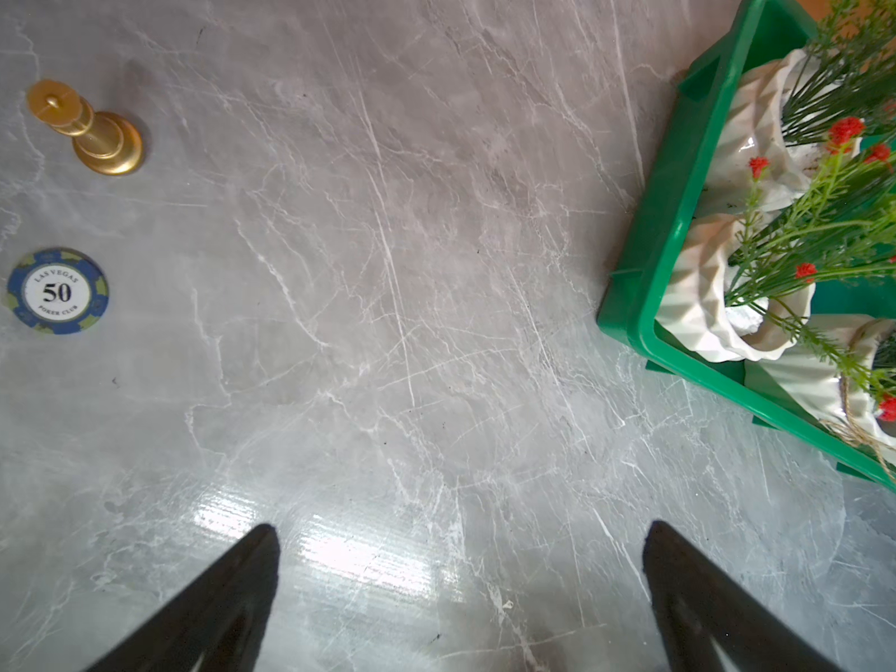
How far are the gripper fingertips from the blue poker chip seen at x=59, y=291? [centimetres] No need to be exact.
24 centimetres
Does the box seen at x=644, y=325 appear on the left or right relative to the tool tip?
right
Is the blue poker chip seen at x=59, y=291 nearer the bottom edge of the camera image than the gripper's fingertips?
no
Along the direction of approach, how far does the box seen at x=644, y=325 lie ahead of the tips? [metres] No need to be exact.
0.14 metres
